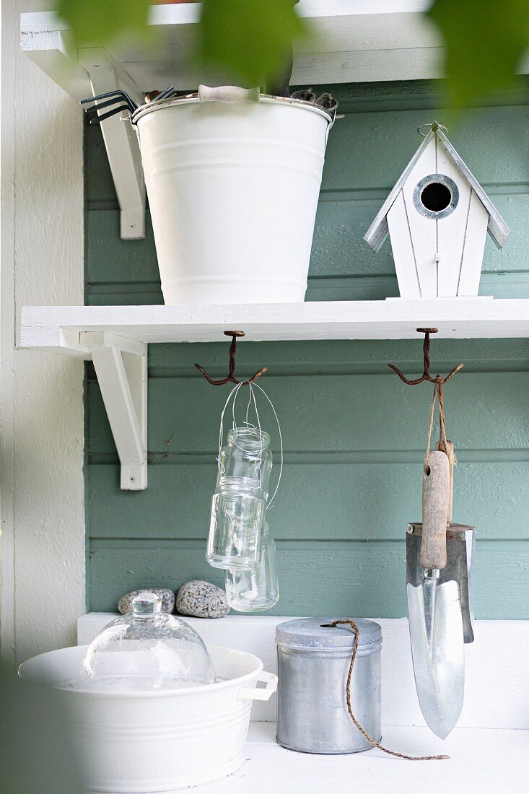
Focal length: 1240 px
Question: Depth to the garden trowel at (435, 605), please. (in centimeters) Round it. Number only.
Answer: 140

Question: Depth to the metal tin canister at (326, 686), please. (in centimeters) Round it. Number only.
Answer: 137

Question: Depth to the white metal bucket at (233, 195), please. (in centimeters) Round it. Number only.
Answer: 132

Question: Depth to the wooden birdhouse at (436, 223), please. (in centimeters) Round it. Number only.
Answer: 138

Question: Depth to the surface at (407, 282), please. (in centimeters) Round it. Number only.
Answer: 138

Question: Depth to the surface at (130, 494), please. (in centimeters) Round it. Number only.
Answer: 155

